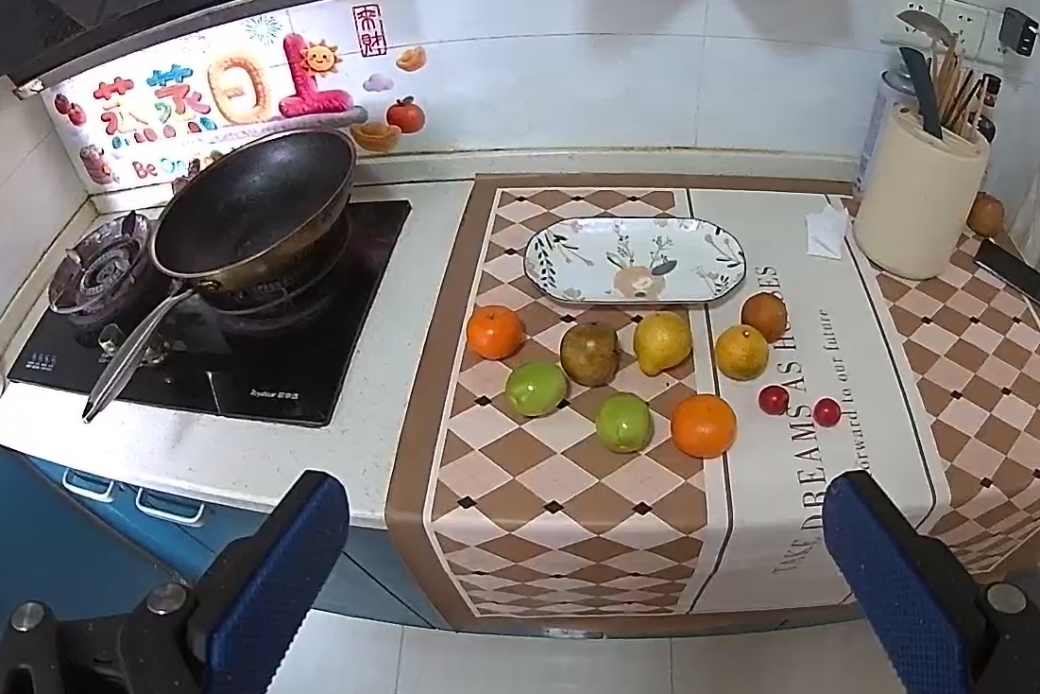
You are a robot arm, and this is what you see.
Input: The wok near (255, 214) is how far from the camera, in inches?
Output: 29.3
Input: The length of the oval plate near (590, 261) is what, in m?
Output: 0.279
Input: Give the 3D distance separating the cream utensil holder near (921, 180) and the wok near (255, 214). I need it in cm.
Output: 91.0
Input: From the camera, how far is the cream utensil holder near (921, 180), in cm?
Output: 62.3
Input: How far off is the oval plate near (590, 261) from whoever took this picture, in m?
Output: 0.745
